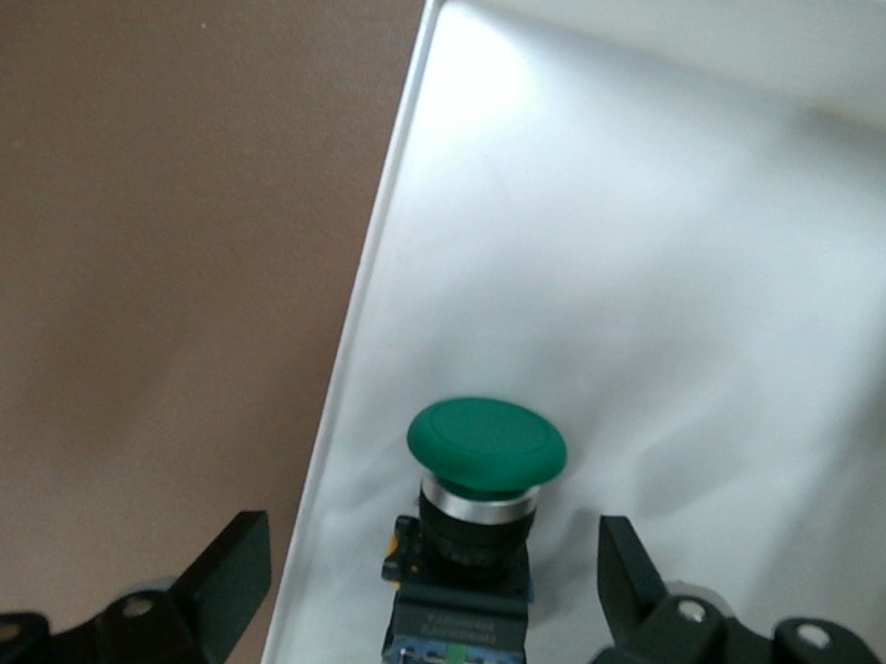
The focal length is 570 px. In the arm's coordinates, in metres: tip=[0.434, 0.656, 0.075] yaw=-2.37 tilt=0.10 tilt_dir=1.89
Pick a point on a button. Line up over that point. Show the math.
Button: pixel (484, 475)
Where the gripper would land: (447, 483)
Error right in the image ~ 0.012 m
Error up in the image ~ 0.004 m
Image right, in the arm's axes = (cos(yaw), sin(yaw)) = (cos(-2.37), sin(-2.37)) = (-0.717, -0.697)
Image up, in the arm's axes = (-sin(yaw), cos(yaw)) = (0.697, -0.717)
Move = error right * image right + error up * image up = 0.012 * (-0.717, -0.697) + 0.004 * (0.697, -0.717) = (-0.006, -0.011) m
Target = tip + move = (0.434, 0.656) + (-0.006, -0.011) = (0.428, 0.645) m
Length of the move = sqrt((-0.006)**2 + (-0.011)**2) = 0.013 m
Lined up already (within 0.02 m)? 0.013 < 0.02, so yes
